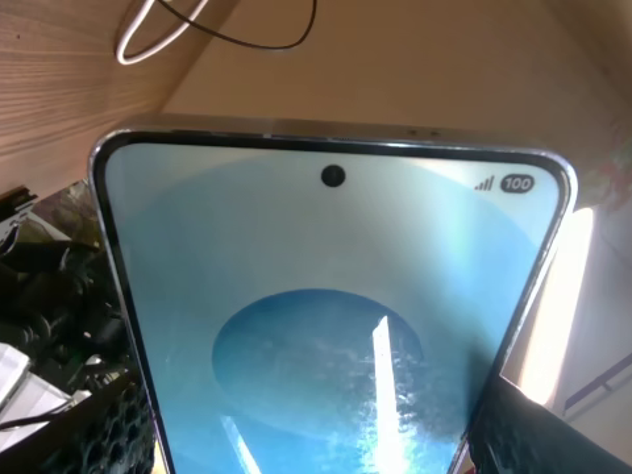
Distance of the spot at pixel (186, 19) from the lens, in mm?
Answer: 628
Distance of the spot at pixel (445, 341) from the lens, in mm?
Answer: 80
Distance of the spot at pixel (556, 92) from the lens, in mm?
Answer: 857
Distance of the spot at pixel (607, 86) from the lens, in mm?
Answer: 853
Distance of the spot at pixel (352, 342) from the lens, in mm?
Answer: 80
